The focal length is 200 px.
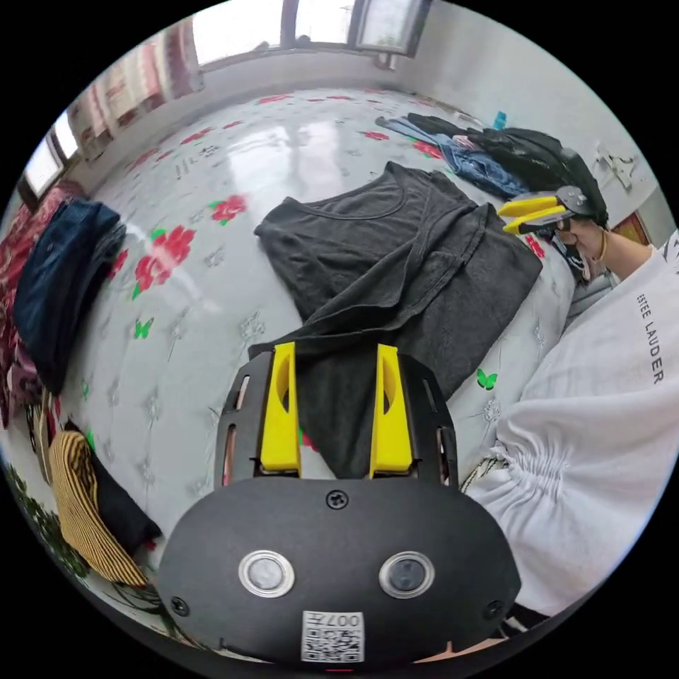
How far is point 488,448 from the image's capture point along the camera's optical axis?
203mm

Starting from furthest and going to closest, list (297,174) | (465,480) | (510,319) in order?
(297,174) > (510,319) > (465,480)

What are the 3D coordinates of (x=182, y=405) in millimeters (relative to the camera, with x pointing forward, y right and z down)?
(202, -205, 79)

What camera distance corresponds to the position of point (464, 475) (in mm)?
196

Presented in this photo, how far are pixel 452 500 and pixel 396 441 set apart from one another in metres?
0.030

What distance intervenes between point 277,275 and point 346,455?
235 millimetres

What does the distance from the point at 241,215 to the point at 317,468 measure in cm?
39.4

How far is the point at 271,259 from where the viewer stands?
9.64 inches

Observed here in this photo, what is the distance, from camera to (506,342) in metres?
0.239

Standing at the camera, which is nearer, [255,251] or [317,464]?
[317,464]

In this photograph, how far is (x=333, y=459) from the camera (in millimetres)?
197

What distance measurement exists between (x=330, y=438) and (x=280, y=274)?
0.676 ft

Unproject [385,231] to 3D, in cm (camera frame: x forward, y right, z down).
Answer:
(26.6, 6.7, -16.9)

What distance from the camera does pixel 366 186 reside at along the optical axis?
29.7 centimetres

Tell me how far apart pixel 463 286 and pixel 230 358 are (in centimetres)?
33.0

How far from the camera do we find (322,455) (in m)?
0.197

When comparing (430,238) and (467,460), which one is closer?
(467,460)

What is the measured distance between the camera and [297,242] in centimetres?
25.2

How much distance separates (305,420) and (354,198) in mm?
346

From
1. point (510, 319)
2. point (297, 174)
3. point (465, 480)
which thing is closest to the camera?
point (465, 480)

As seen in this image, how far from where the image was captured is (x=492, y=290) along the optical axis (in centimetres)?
25.3

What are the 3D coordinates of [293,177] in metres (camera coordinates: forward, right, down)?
(0.302, -0.094, -0.328)

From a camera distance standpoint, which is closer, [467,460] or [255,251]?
[467,460]
